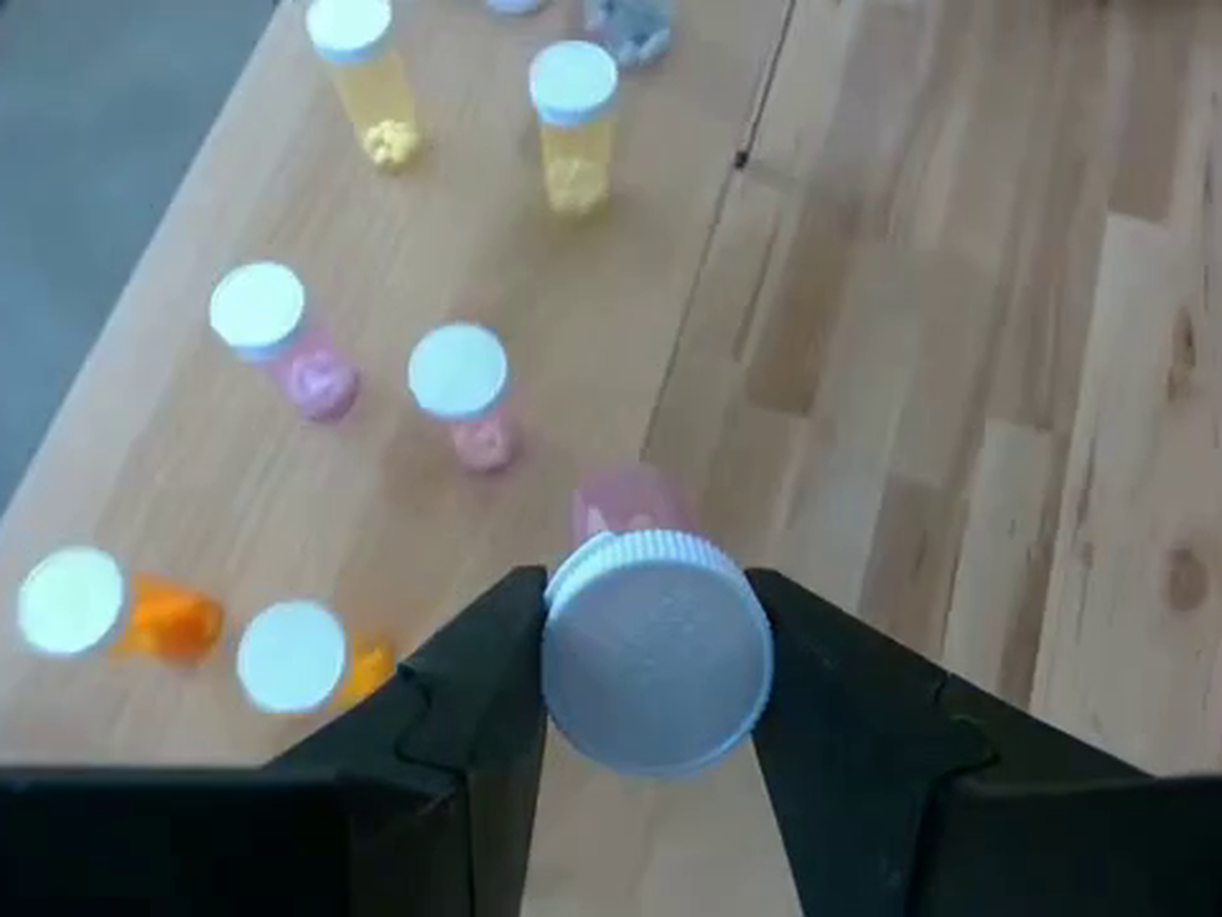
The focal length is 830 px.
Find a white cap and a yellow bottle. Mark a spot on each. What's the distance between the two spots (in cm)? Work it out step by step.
White cap: at (574, 67), depth ≈ 25.7 cm
Yellow bottle: at (370, 59), depth ≈ 26.3 cm
Difference across the image ≈ 6.6 cm
Depth difference = 26.3 − 25.7 = 0.6 cm
Total distance = √(difference across the image² + depth difference²) = √(6.6² + 0.6²) = 6.6 cm
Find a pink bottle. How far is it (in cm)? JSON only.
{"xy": [263, 322], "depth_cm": 22.4}
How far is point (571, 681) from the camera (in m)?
0.09
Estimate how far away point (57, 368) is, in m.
1.37
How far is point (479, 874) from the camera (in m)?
0.06
